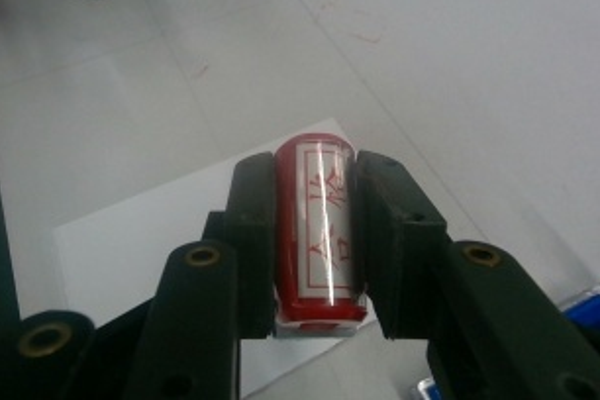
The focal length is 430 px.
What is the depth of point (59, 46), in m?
0.259
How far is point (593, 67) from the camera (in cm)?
25.2
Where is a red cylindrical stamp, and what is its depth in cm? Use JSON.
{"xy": [320, 300], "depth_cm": 8.2}
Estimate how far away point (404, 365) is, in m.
0.168
